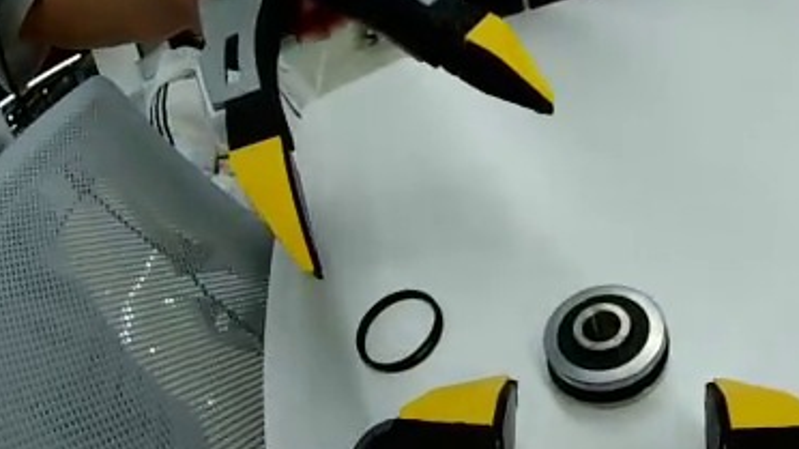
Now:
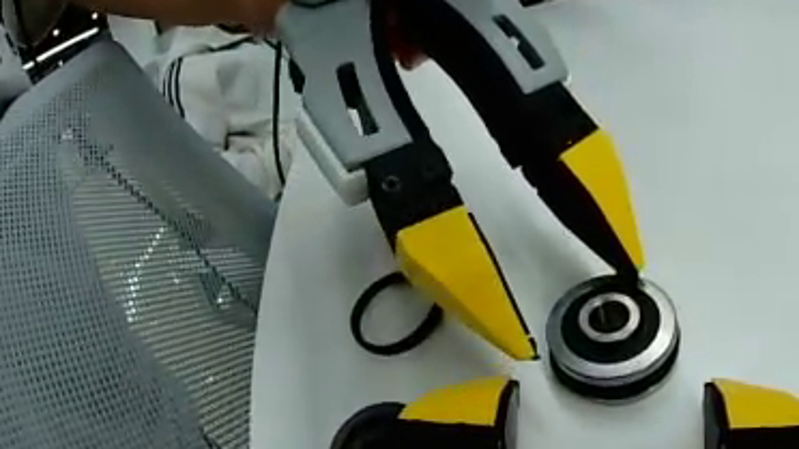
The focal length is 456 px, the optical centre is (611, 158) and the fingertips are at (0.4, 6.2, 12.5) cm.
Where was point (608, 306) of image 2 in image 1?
[600, 315]
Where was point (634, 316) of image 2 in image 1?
[625, 325]
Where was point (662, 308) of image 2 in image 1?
[651, 315]
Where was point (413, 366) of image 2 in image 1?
[418, 380]
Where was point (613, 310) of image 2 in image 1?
[605, 319]
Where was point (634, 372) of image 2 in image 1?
[627, 377]
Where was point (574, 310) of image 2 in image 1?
[568, 321]
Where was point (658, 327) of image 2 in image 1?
[648, 334]
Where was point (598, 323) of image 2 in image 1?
[591, 332]
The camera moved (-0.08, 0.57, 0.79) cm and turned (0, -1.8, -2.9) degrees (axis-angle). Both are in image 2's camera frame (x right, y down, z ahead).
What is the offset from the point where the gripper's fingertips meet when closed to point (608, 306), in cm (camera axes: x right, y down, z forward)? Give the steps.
Same point in image 1: (600, 315)
Lens distortion: small
With the camera's turn undone = (600, 315) rotated by (0, 1.8, 2.9) degrees = (606, 315)
Disparity in y = 315 − 306 = 9 px, too small to triangulate
Estimated depth ≈ 14.1 cm
Right of the camera ≈ -0.1 cm
Down from the camera ≈ 4.8 cm
From the fingertips = (right, down, depth) − fingertips = (-0.1, 4.8, 14.1) − (0.4, 6.2, 12.5) = (-0.5, -1.4, 1.6) cm
Would the fingertips close on that exact spot? no
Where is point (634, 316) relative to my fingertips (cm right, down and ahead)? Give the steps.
Same point in image 1: (625, 325)
Lens distortion: small
With the camera's turn undone = (625, 325) rotated by (0, 1.8, 2.9) degrees = (631, 326)
Disparity in y = 326 − 316 = 10 px
Pixels from centre = 326 − 158 = 168 px
Depth = (focal length × move down − pixels from centre × move ahead) ÷ disparity = (456 × 0.57 − 168 × 0.79) ÷ 10 = (259.92 − 132.72) ÷ 10 = 127.2 ÷ 10 = 12.7 cm
Right of the camera ≈ 0.7 cm
Down from the camera ≈ 4.6 cm
From the fingertips = (right, down, depth) − fingertips = (0.7, 4.6, 12.7) − (0.4, 6.2, 12.5) = (0.3, -1.6, 0.2) cm
Would the fingertips close on that exact spot? maybe
